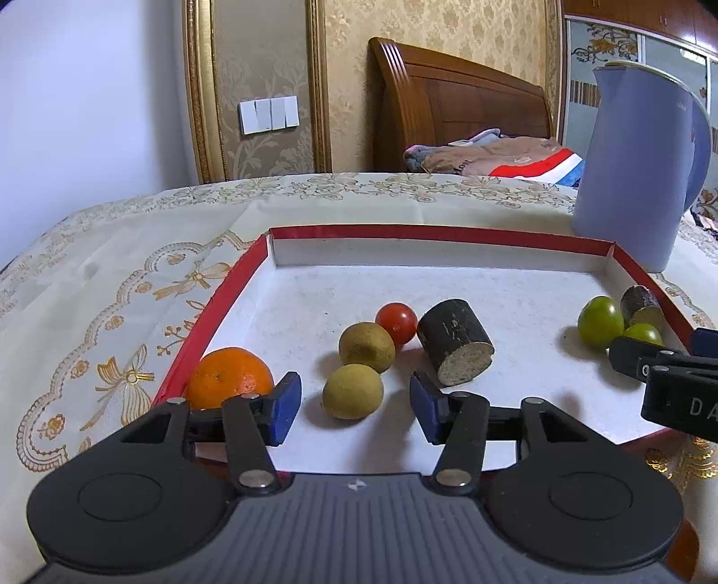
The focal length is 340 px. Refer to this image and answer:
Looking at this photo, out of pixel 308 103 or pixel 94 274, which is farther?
pixel 308 103

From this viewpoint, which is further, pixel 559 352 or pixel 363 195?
pixel 363 195

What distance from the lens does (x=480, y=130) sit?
1.36 m

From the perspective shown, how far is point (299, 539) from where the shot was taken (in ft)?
0.14

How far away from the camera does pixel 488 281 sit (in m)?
0.25

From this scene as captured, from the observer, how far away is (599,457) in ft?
0.18

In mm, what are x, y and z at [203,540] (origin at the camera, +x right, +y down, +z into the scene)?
(-25, 40, 40)

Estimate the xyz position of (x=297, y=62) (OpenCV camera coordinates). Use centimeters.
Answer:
(-16.3, -66.1, 76.5)

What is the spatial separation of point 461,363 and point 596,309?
0.348ft

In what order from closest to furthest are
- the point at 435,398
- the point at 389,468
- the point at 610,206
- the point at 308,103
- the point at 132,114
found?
the point at 435,398, the point at 389,468, the point at 610,206, the point at 132,114, the point at 308,103

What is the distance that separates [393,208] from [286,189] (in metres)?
0.17

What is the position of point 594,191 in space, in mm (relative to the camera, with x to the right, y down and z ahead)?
(277, -124, 304)

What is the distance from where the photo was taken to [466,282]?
251 millimetres

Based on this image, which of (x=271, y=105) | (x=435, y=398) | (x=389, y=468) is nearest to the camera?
(x=435, y=398)

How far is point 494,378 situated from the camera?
0.18m

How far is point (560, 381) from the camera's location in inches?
6.62

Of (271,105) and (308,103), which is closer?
(271,105)

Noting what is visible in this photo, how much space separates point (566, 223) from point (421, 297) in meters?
0.28

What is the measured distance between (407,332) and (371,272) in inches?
3.58

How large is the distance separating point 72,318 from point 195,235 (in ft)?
0.57

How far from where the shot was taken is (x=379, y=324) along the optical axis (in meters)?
0.19

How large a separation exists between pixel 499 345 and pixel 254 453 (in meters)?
0.17

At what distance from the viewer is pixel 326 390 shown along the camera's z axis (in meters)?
0.15
